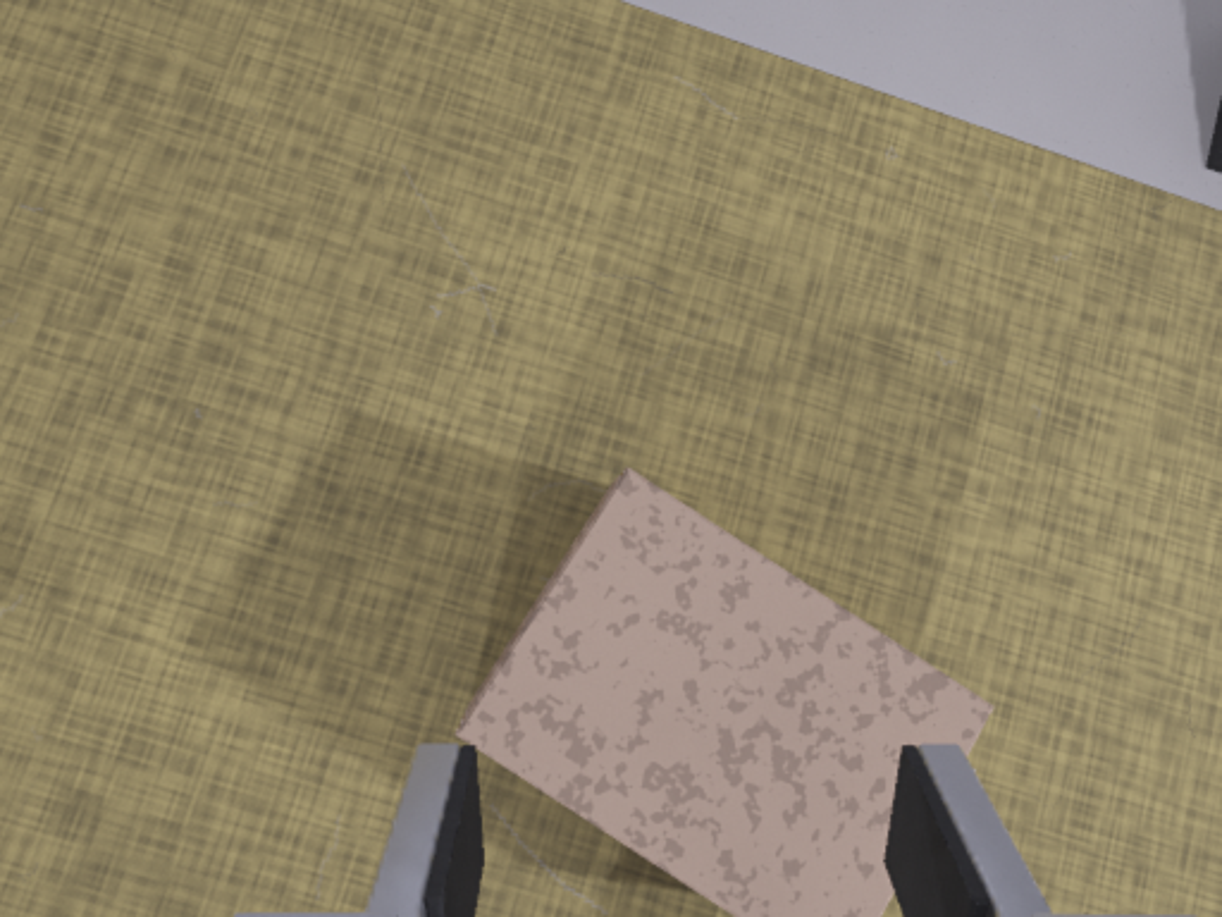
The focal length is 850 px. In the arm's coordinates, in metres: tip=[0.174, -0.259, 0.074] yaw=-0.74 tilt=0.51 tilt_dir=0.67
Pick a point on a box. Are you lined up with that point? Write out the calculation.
Box: at (714, 712)
Where the gripper would land: (635, 723)
Offset right in the picture ≈ 0.017 m
Offset up in the picture ≈ 0.002 m
Picture right, in the arm's axes = (cos(yaw), sin(yaw)) = (cos(-0.74), sin(-0.74)) = (0.738, -0.674)
Picture up, in the arm's axes = (-sin(yaw), cos(yaw)) = (0.674, 0.738)
Move = offset right · picture right + offset up · picture up = 0.017 · (0.738, -0.674) + 0.002 · (0.674, 0.738) = (0.014, -0.010) m
Target = tip + move = (0.174, -0.259) + (0.014, -0.010) = (0.188, -0.269) m
Distance to move = √(0.014² + (-0.010)²) = 0.017 m
Lined up (within 0.02 m)? 0.017 < 0.02, so yes
